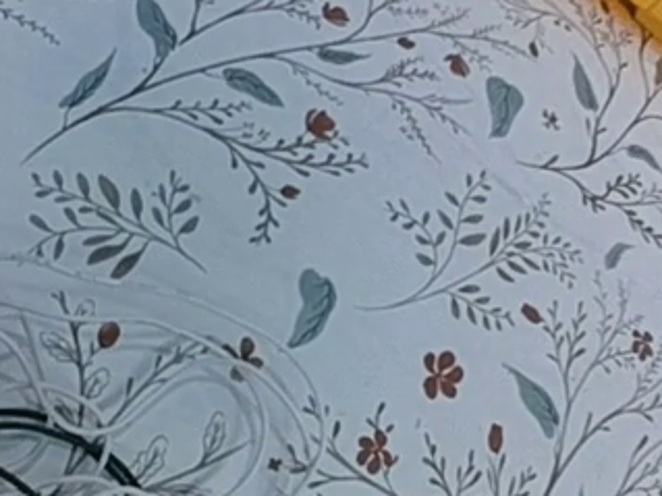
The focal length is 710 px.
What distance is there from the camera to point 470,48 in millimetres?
291

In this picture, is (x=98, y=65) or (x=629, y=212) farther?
(x=629, y=212)

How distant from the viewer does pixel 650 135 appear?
33.0 cm

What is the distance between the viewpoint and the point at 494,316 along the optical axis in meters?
0.245

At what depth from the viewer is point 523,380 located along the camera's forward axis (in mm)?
241

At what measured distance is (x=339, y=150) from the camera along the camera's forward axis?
241 mm

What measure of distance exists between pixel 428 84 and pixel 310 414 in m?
0.139

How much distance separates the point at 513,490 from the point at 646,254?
0.130m

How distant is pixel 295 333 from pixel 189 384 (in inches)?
1.44

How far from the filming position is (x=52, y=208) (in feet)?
0.626

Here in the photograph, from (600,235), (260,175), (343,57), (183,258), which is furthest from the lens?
(600,235)

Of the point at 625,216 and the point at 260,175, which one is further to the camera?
the point at 625,216

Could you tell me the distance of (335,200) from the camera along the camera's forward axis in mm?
233

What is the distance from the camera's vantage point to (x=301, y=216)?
0.739ft

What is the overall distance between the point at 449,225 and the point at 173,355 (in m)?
0.111

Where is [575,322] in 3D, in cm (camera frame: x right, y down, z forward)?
(9.4, 2.8, 26.1)

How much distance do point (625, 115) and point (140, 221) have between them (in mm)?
243

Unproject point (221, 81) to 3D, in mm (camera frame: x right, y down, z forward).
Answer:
(-36, -56, 231)

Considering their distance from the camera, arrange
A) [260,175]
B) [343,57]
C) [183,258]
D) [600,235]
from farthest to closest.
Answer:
[600,235], [343,57], [260,175], [183,258]

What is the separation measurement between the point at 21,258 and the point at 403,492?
132mm

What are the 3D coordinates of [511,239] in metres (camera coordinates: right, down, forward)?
(0.068, -0.003, 0.261)

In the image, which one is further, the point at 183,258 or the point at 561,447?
the point at 561,447

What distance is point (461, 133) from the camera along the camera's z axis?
270 mm
